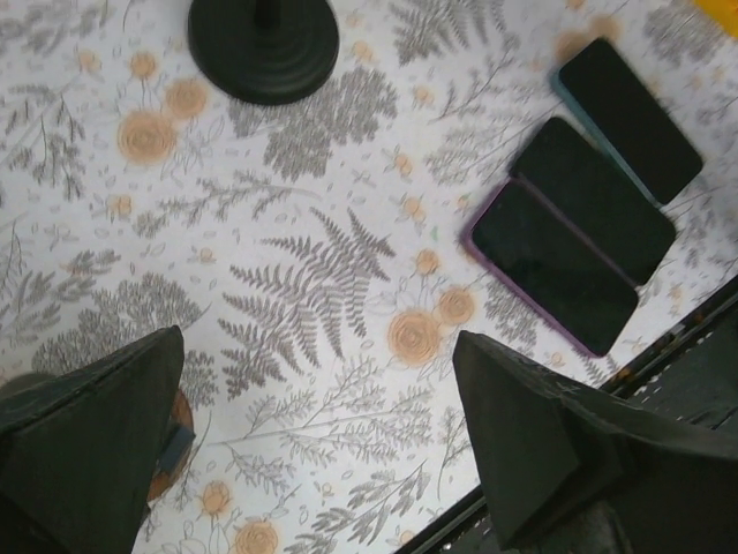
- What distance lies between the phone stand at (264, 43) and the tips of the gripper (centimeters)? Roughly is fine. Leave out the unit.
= 29
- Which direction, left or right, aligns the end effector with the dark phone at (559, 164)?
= right
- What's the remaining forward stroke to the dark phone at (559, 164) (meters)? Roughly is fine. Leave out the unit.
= 0.25
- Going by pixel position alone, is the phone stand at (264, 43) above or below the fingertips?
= above
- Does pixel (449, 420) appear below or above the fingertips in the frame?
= below
